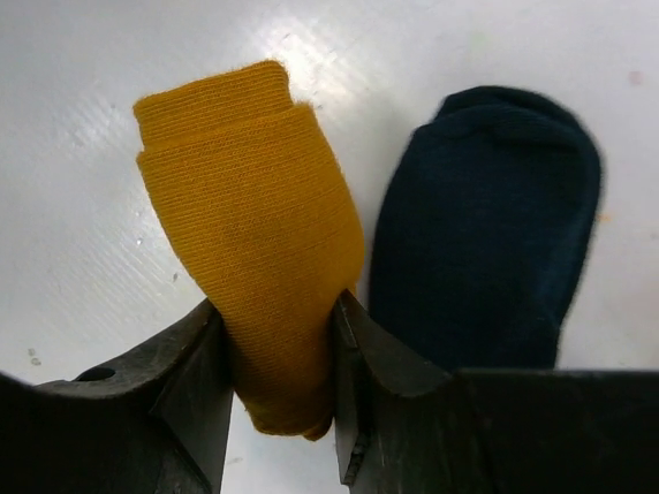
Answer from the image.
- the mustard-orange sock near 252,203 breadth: 4 cm
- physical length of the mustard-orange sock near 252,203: 8 cm
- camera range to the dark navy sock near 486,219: 18 cm
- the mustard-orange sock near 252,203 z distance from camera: 10 cm
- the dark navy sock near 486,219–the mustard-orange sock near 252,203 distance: 11 cm
